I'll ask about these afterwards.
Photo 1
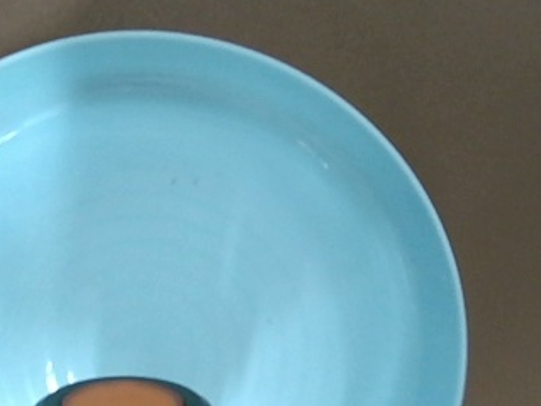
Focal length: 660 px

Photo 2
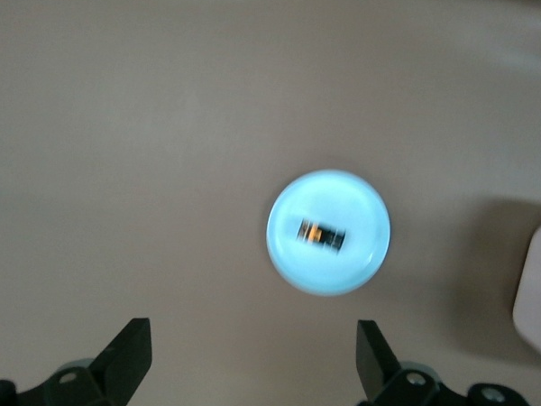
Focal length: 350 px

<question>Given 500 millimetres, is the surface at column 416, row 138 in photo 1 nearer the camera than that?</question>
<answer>Yes</answer>
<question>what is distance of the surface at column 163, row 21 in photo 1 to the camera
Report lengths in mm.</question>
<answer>193 millimetres</answer>
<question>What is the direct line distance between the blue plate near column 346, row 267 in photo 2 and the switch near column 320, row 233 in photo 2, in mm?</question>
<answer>67 millimetres</answer>
